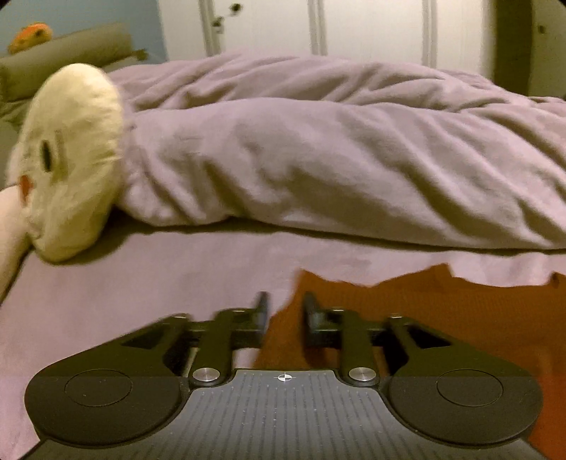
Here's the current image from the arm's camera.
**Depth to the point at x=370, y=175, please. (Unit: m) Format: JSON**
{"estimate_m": 0.241}

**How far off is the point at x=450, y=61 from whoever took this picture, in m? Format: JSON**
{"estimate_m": 1.260}

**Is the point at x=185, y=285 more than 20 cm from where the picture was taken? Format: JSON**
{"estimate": true}

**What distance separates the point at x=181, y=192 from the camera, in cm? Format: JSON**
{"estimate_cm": 29.1}

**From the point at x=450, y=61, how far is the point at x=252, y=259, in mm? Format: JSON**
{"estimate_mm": 1965}

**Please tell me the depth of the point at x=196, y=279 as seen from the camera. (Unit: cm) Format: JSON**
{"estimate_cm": 25.6}

